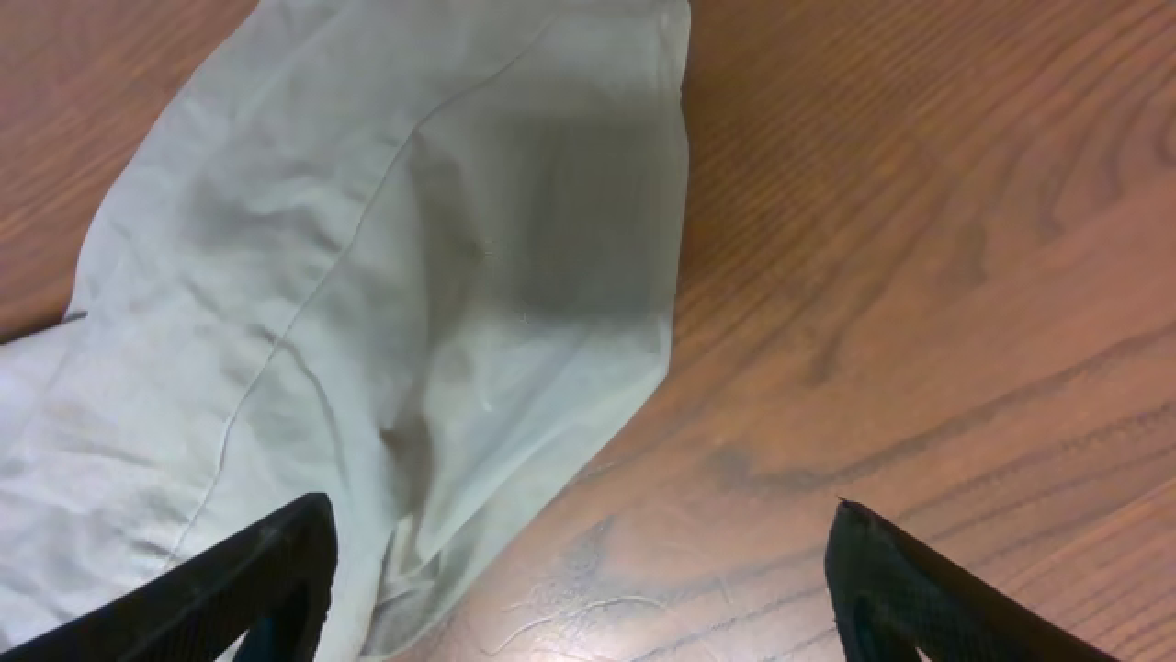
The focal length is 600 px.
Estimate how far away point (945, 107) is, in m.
0.246
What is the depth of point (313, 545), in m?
0.089
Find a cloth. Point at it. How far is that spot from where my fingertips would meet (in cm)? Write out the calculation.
Where the fingertips would meet: pixel (581, 547), depth ~ 9.5 cm
Cloth: pixel (364, 331), depth ~ 25.9 cm
Forward = object depth - fingertip depth = 25.9 - 9.5 = 16.4 cm
Right of the fingertips ~ -9.4 cm
Down from the fingertips ~ -3.3 cm
Straight-line distance = sqrt(forward**2 + right**2 + down**2) = sqrt(16.4**2 + (-9.4)**2 + (-3.3)**2) = 19.2 cm
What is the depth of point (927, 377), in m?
0.236
